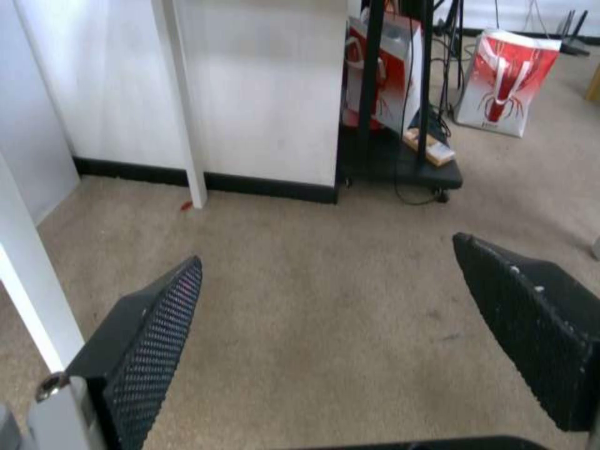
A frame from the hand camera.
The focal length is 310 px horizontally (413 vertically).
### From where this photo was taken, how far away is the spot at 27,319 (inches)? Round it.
18 inches

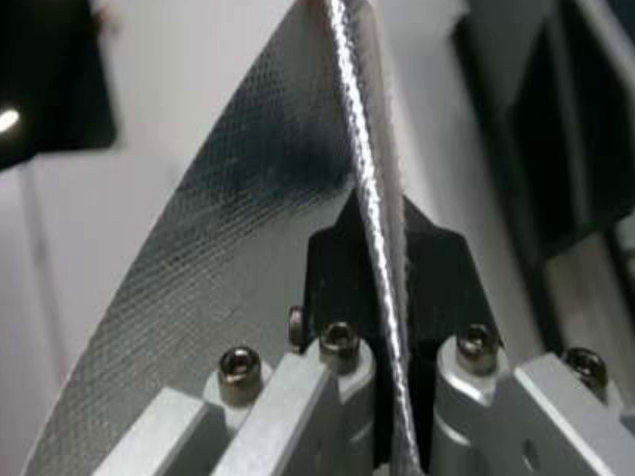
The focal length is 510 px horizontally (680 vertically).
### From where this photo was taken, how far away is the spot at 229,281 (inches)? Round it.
6 inches

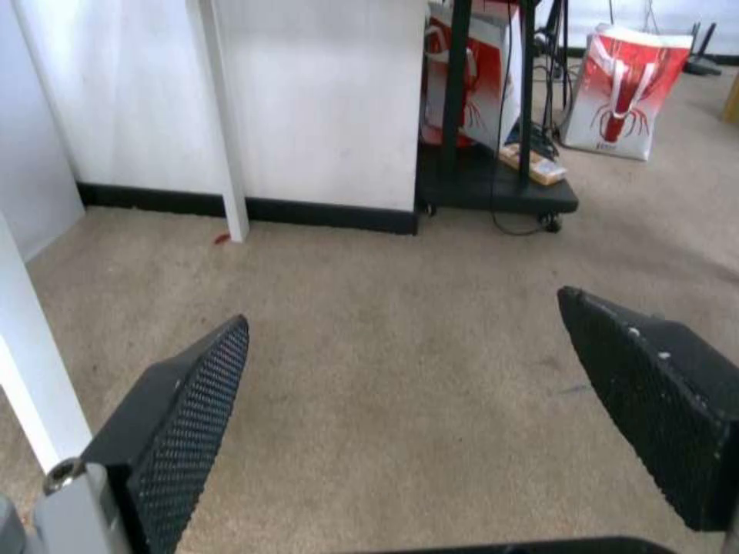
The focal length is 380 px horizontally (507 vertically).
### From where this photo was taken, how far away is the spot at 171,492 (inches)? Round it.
3 inches

